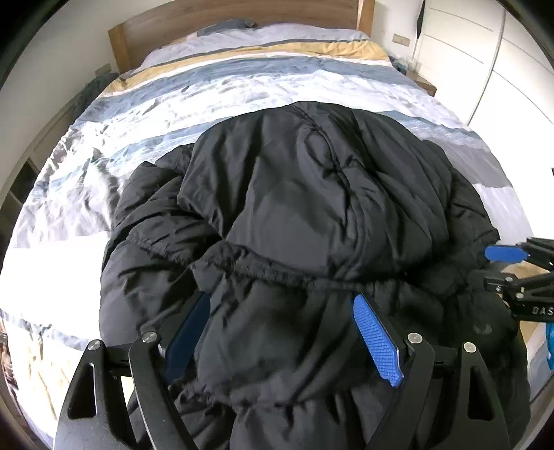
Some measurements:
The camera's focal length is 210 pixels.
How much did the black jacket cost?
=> Can't tell from the photo.
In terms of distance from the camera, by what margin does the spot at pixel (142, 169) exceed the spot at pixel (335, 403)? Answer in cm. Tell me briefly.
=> The gap is 10.4 centimeters.
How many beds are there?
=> Just one.
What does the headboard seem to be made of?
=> It seems to be made of wood.
